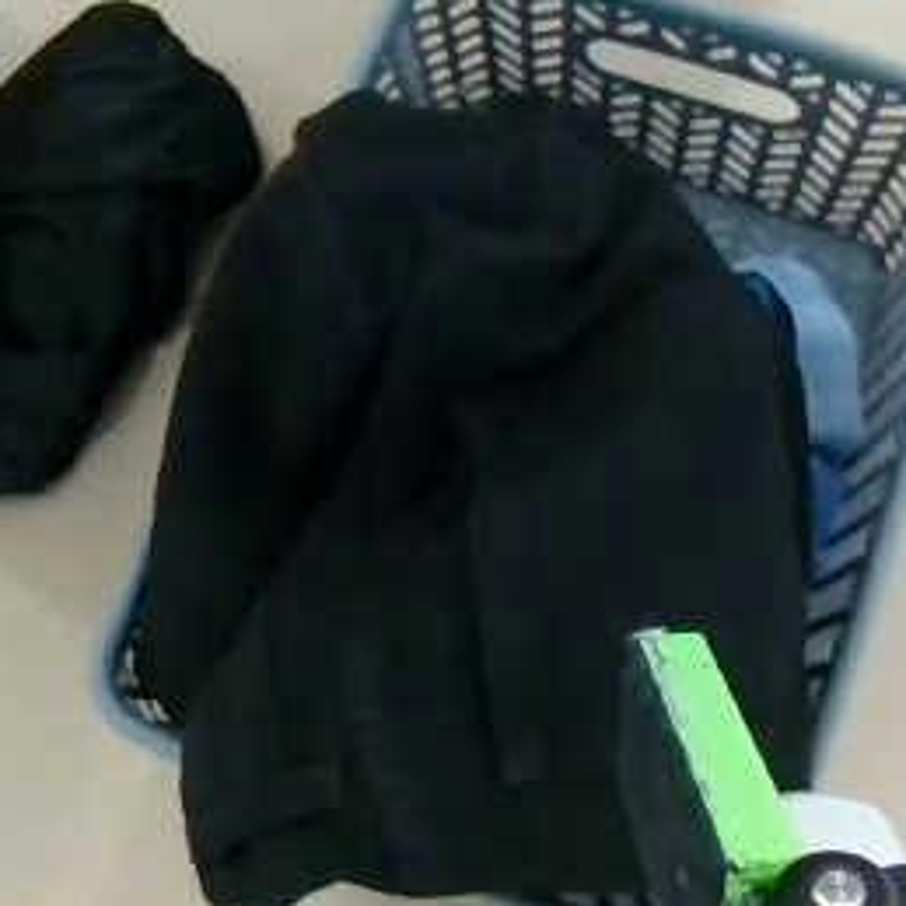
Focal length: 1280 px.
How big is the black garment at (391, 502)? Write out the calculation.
Actual size ~ 19.4 cm
Endpoints: (153, 505), (804, 498)
Apparent size = sqrt((804 - 153)**2 + (505 - 498)**2) = 651 px
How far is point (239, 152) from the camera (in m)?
0.553
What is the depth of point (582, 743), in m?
0.309
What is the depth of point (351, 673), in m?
0.317
